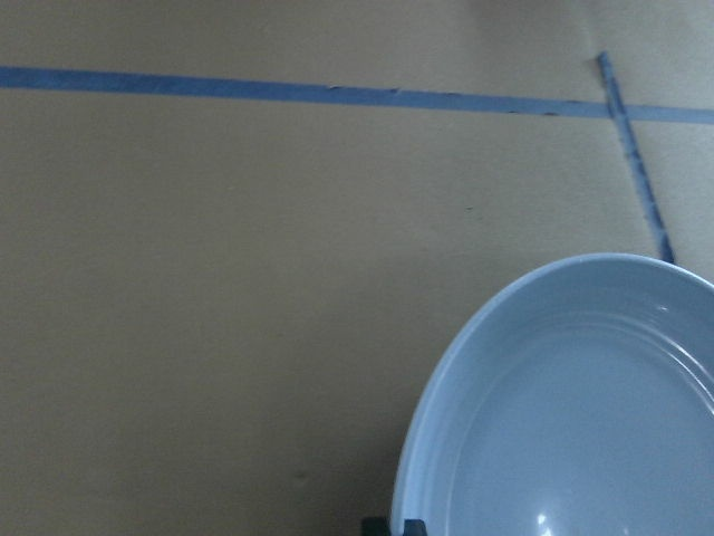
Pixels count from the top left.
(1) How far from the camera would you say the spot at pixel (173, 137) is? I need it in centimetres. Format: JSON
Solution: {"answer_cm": 21.5}
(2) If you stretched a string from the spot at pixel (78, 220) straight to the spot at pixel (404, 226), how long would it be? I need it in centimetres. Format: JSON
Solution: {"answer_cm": 13.1}
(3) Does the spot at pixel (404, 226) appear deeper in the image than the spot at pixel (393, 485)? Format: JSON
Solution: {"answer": true}
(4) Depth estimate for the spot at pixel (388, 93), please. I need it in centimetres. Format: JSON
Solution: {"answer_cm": 25.6}
